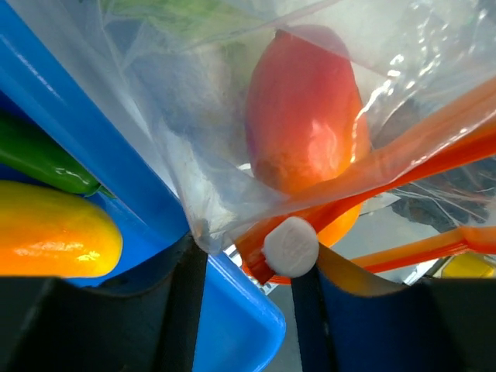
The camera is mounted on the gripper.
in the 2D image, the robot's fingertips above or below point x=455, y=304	Above.
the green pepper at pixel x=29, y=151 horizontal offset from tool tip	13 cm to the left.
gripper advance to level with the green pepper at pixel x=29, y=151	5 cm.
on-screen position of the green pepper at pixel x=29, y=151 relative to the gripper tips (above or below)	Above.
